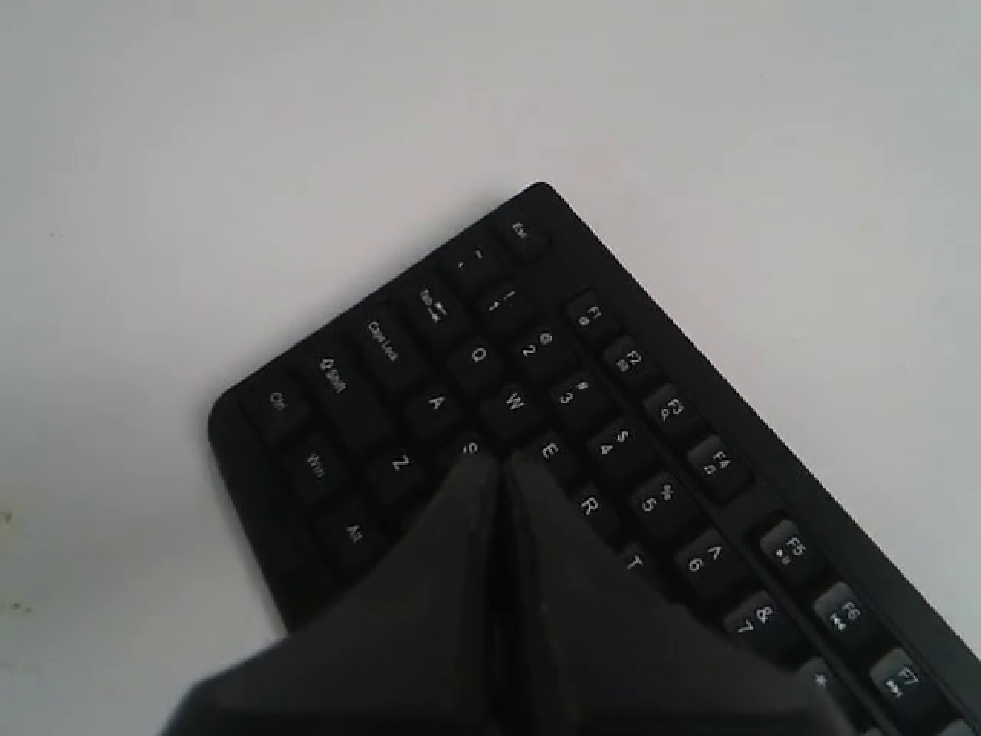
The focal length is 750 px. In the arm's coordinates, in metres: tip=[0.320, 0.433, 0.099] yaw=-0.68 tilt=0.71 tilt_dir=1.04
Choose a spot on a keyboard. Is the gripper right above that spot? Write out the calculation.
Keyboard: pixel (515, 341)
Spot straight below the gripper: (534, 579)
Error right in the picture ≈ -0.005 m
Error up in the picture ≈ 0.071 m
Picture right, in the arm's axes = (cos(yaw), sin(yaw)) = (cos(-0.68), sin(-0.68)) = (0.778, -0.629)
Picture up, in the arm's axes = (-sin(yaw), cos(yaw)) = (0.629, 0.778)
Move = error right × picture right + error up × picture up = -0.005 × (0.778, -0.629) + 0.071 × (0.629, 0.778) = (0.041, 0.058) m
Target = tip + move = (0.320, 0.433) + (0.041, 0.058) = (0.361, 0.491) m
Distance to move = √(0.041² + 0.058²) = 0.071 m
Lined up (within 0.02 m)? 0.071 ≥ 0.02, so no
